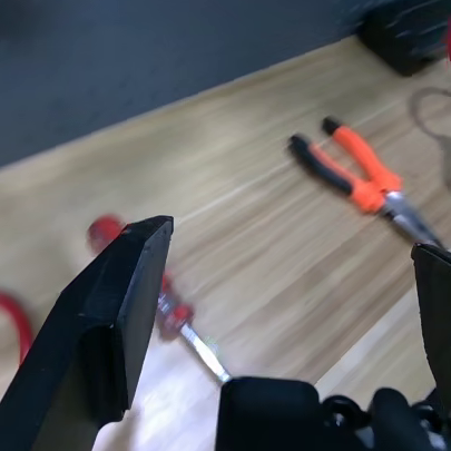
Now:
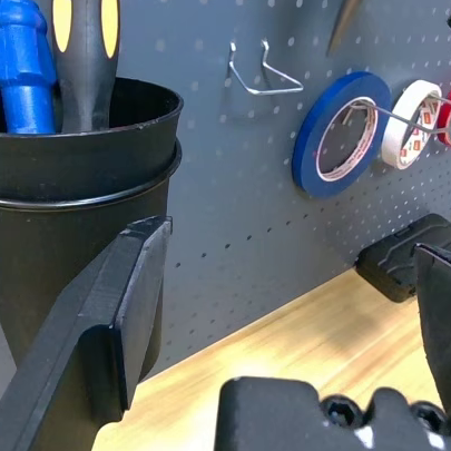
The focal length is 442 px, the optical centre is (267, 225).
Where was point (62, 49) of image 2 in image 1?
out of view
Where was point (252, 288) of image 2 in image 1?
[231, 17]
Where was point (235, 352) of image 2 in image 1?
[208, 111]
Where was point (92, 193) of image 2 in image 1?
out of view
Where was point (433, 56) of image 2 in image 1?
out of view
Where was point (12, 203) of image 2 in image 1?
out of view
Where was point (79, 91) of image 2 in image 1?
out of view
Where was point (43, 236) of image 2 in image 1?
out of view
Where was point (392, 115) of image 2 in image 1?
out of view
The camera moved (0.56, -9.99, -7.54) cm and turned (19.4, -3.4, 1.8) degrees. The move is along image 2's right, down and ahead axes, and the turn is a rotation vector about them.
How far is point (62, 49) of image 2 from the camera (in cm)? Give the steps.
In image 1: out of view, so can't triangulate
Depth: about 16.9 cm
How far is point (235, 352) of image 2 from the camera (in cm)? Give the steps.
In image 1: (208, 111)
Lens distortion: small
With the camera's turn undone = (208, 111) rotated by (-19.4, 3.4, -1.8) degrees = (235, 265)
Shift in y = 265 - 352 = -87 px
Pixels from centre = 265 - 225 = 40 px
Depth = (focal length * move down - pixels from centre * move ahead) / shift = (442 * (-9.99) - 40 * (-7.54)) / (-87) = (-4415.58 - (-301.6)) / (-87) = -4113.98 / (-87) = 47.3 cm
